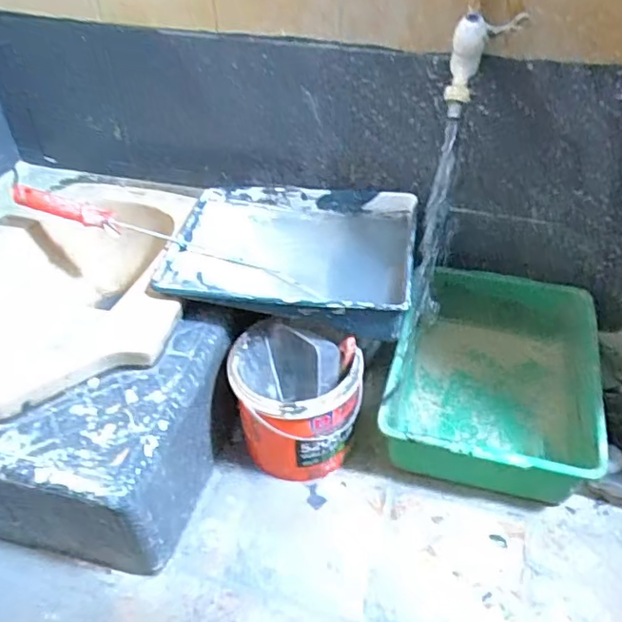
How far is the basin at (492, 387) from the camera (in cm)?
94.0
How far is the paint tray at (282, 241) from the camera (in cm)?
88.7
